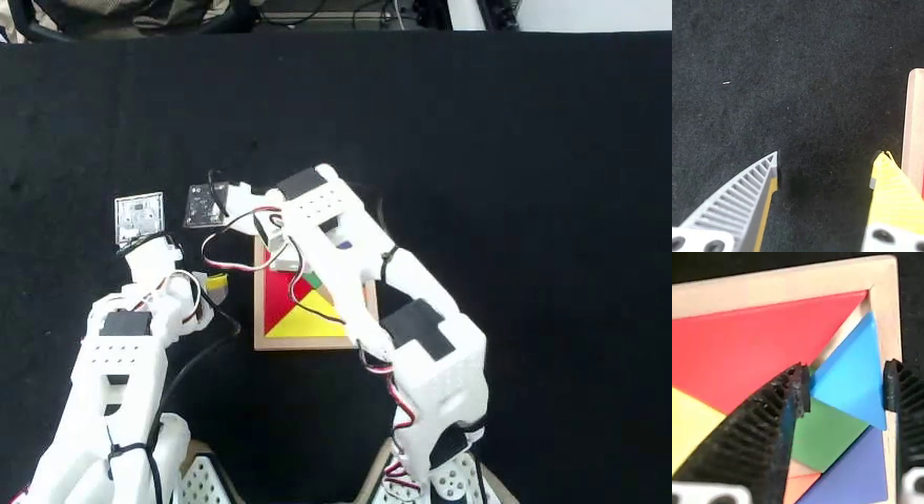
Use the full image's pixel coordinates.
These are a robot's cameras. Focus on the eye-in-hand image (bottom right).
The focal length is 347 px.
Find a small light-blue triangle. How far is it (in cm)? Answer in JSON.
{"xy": [855, 367], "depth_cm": 11.9}
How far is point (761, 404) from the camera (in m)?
0.105
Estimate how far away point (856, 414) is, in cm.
12.4
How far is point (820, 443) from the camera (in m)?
0.144
